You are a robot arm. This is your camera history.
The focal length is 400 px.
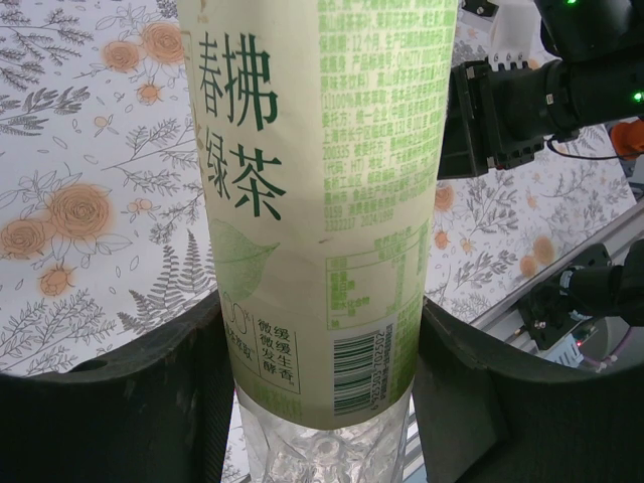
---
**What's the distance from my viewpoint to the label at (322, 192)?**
About 69mm.

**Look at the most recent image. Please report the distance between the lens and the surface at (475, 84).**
340mm or so.

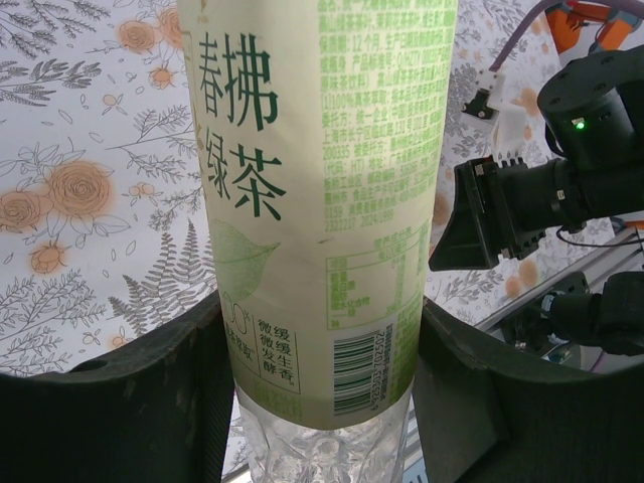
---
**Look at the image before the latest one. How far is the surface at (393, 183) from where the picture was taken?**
73mm from the camera.

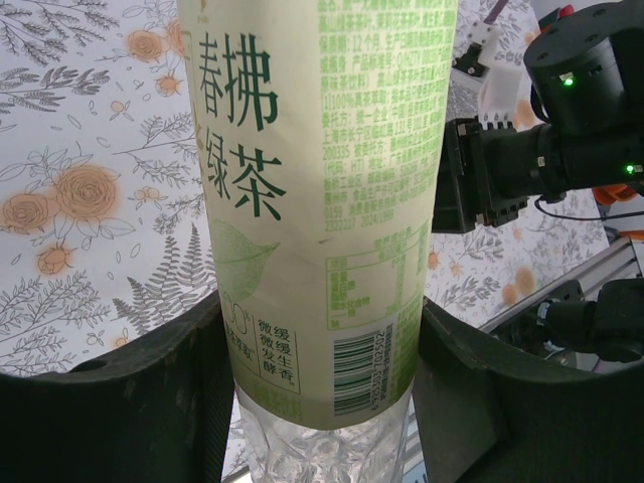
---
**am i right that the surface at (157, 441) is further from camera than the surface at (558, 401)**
yes

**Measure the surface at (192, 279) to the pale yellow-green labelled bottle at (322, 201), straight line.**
289mm

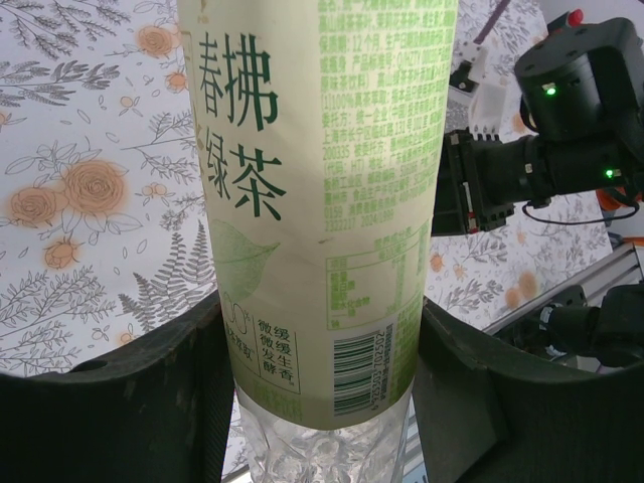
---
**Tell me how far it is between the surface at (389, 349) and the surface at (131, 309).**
The distance is about 268mm.

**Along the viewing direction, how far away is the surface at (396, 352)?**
Estimated at 96mm.

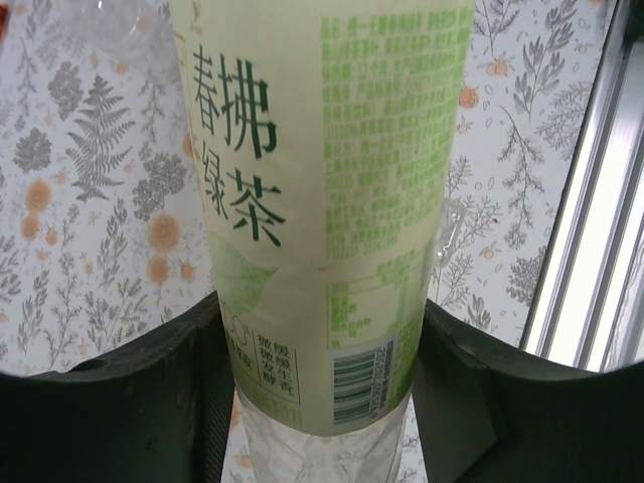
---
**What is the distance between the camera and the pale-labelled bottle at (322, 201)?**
69mm or so.

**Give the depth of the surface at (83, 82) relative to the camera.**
Its depth is about 488mm.

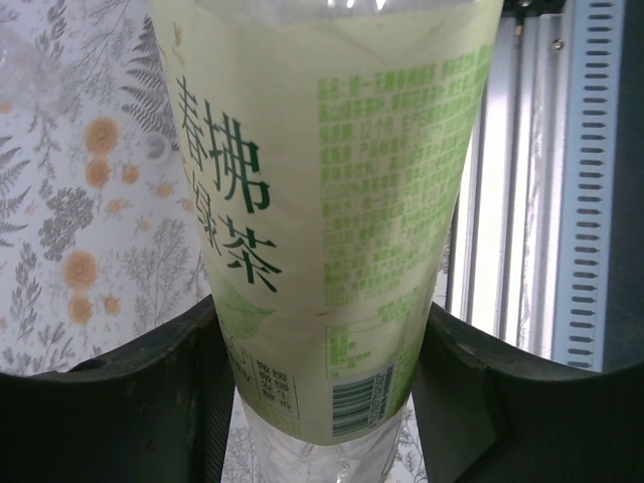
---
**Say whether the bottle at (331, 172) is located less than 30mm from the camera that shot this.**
no

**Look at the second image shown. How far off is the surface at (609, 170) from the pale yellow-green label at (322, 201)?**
Looks like 311mm.

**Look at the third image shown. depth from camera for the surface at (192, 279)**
Close to 333mm.

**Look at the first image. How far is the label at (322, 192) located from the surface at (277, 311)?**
29mm or so.

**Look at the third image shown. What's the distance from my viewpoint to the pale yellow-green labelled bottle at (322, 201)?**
68mm, roughly.

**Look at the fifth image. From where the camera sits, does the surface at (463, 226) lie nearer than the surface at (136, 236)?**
yes

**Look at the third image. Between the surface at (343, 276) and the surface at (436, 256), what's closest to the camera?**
Going with the surface at (343, 276).

